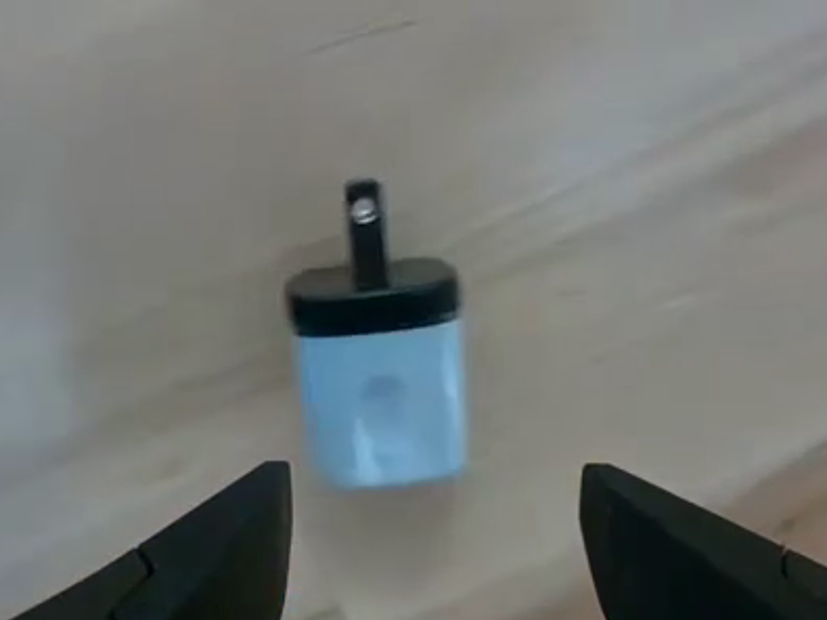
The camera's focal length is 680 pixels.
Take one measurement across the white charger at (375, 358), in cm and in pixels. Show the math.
Physical size ≈ 5.7 cm
Opposite edges: (366, 178), (383, 486)
Apparent size = √((383 - 366)² + (486 - 178)²) = 308 px
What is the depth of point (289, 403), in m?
0.139
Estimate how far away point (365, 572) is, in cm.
15.2
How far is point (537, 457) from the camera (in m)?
0.150
